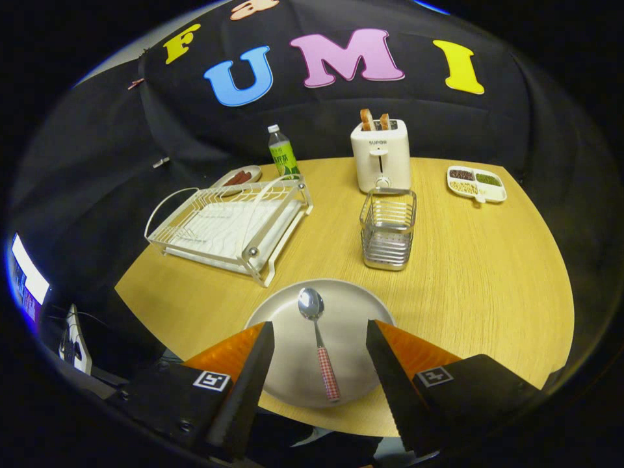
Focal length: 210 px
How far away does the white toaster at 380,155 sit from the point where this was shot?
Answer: 37.6 centimetres, roughly.
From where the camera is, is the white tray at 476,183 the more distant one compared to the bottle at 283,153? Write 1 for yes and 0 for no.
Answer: 0
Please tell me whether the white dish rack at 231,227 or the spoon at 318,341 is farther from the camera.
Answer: The white dish rack is further.
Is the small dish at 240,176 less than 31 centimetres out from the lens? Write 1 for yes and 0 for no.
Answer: 0
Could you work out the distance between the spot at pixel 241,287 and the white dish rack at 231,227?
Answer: Looks like 21.1 centimetres.
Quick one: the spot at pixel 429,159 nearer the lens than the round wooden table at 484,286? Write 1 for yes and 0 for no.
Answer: 0
